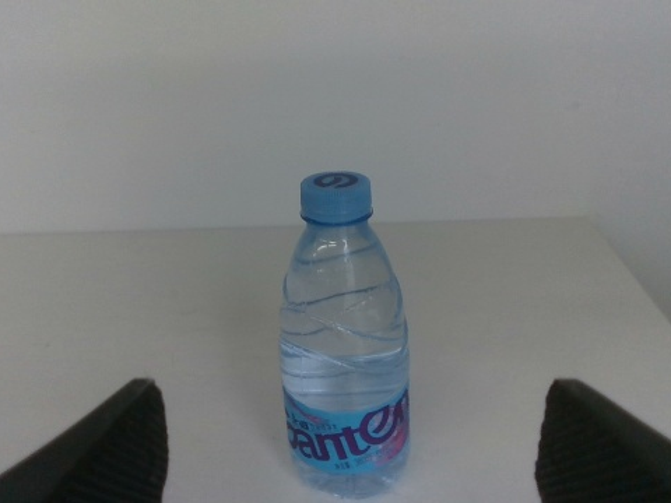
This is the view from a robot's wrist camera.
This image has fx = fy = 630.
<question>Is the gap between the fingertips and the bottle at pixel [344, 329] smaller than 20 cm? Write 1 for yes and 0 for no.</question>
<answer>1</answer>
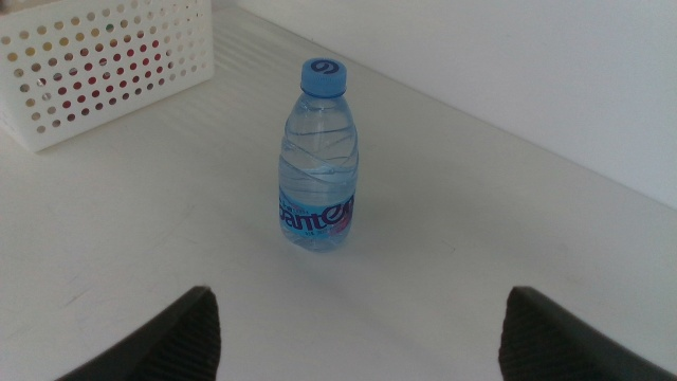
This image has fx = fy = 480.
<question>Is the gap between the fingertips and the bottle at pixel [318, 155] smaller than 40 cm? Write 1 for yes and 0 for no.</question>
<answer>1</answer>
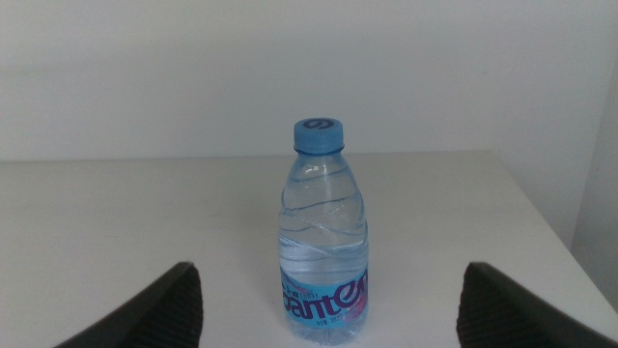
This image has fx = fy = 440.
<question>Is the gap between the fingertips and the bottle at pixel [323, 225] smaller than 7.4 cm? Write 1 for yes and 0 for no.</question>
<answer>0</answer>
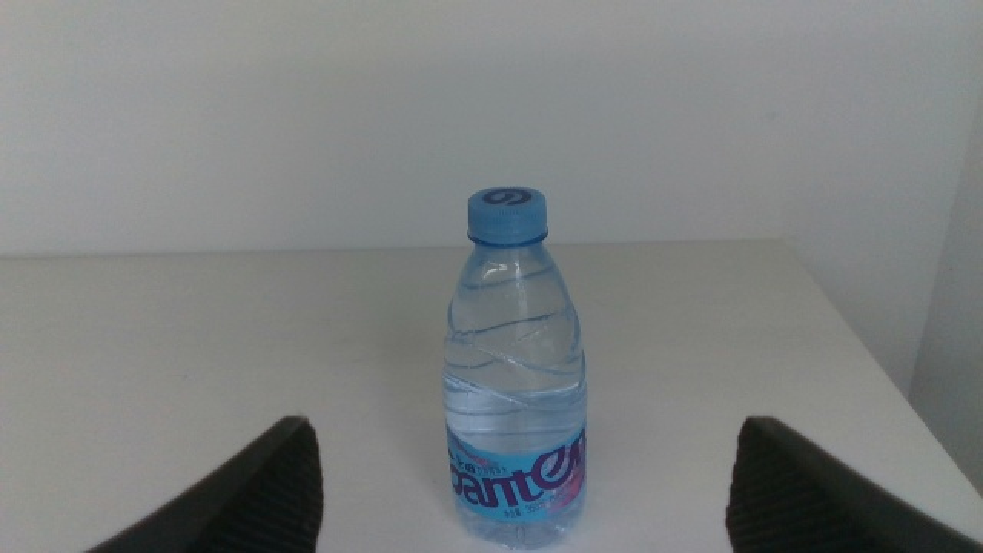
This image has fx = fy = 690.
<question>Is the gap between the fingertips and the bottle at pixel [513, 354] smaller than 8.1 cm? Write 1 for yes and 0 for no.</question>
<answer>0</answer>
